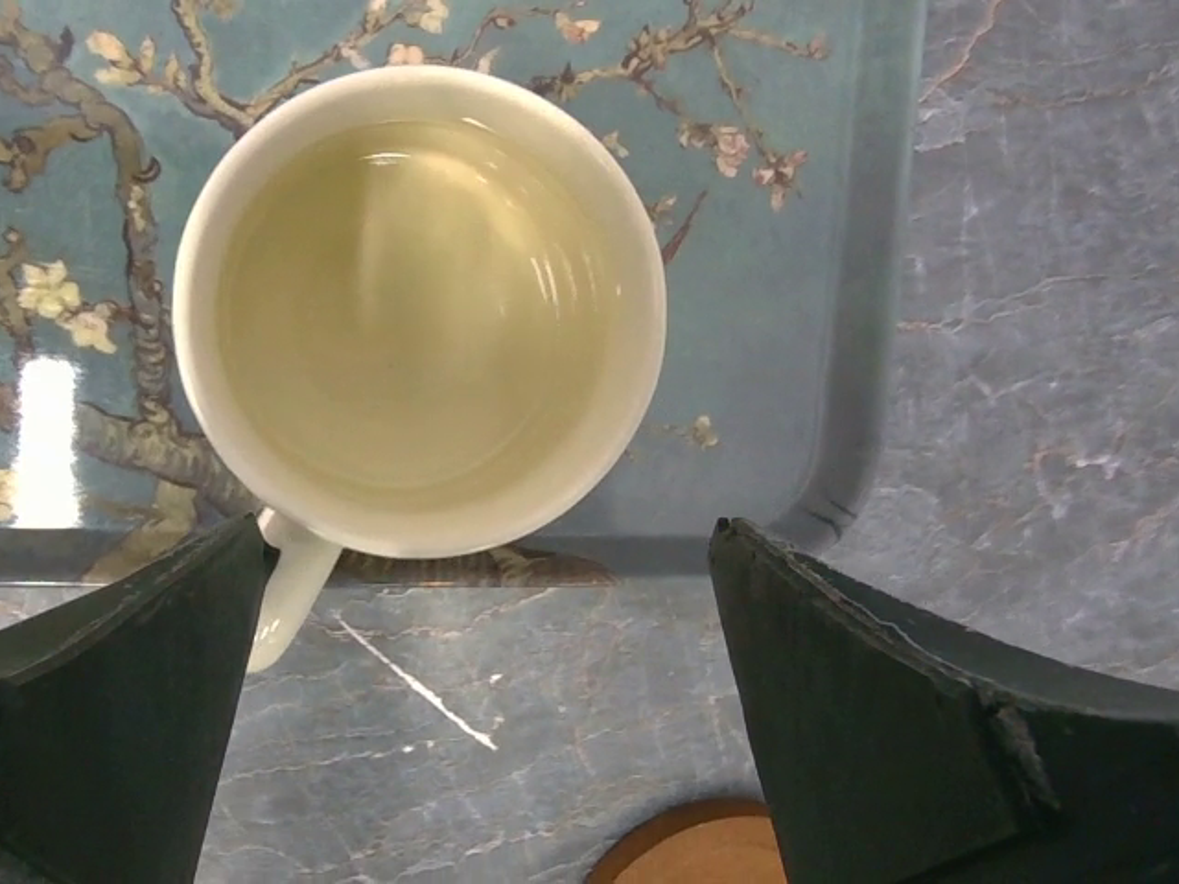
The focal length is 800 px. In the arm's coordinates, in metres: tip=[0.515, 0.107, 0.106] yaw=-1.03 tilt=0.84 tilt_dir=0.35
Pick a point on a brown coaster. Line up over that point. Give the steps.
Brown coaster: pixel (706, 846)
Going straight down, the gripper lands at: (480, 530)
Error right in the image: about 0.091 m
Error up in the image: about -0.123 m
Image right, in the arm's axes = (cos(yaw), sin(yaw)) = (cos(-1.03), sin(-1.03)) = (0.515, -0.857)
Image up, in the arm's axes = (-sin(yaw), cos(yaw)) = (0.857, 0.515)
Move = error right * image right + error up * image up = 0.091 * (0.515, -0.857) + (-0.123) * (0.857, 0.515) = (-0.059, -0.141) m
Target = tip + move = (0.515, 0.107) + (-0.059, -0.141) = (0.456, -0.034) m
Distance to move = sqrt((-0.059)^2 + (-0.141)^2) = 0.153 m
Lined up to begin with (within 0.02 m)? 0.153 >= 0.02, so no
